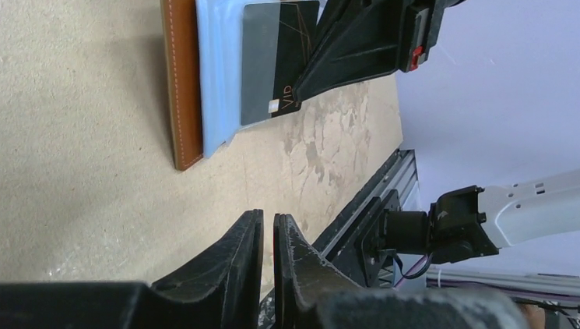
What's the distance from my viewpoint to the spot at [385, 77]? approx. 61.2 centimetres
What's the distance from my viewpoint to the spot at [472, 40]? approx. 63.1 centimetres
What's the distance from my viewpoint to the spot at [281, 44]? approx. 22.0 centimetres
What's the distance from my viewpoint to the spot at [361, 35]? approx. 23.1 centimetres
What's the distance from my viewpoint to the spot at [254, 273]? approx. 11.0 centimetres
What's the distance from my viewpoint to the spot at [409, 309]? approx. 3.2 centimetres
